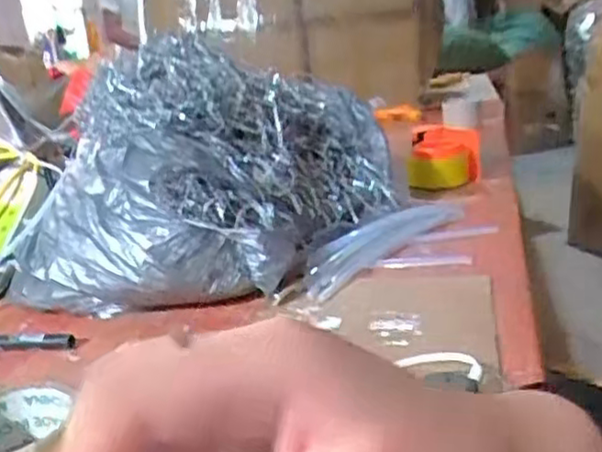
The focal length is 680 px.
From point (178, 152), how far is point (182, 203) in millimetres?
57

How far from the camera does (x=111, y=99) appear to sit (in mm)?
721

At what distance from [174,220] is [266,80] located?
0.809 feet

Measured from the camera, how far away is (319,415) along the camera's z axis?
172 millimetres

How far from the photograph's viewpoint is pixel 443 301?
0.672 meters

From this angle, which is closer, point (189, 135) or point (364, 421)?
point (364, 421)

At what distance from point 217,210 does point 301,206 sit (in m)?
0.117

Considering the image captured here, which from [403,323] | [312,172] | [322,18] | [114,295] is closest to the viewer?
[403,323]

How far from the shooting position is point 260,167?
0.729 meters

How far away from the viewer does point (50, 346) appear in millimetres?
599

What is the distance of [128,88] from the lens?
71.0cm

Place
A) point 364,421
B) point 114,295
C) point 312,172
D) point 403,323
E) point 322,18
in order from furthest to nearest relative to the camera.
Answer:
point 322,18, point 312,172, point 114,295, point 403,323, point 364,421

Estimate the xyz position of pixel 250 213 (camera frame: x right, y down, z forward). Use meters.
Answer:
(-0.051, -0.013, 0.685)

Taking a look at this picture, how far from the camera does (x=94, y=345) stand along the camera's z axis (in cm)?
62.4

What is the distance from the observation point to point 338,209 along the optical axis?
31.37 inches

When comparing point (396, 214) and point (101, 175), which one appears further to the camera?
point (396, 214)

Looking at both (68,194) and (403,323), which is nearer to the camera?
(403,323)

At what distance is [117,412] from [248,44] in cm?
204.0

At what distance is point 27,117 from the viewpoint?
101.0cm

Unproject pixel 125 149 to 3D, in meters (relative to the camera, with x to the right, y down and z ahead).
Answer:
(-0.177, -0.077, 0.676)

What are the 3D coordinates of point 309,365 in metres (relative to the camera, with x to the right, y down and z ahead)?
(0.002, 0.036, 0.175)

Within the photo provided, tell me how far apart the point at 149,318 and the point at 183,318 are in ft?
0.104

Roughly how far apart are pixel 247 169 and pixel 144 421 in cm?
56.0
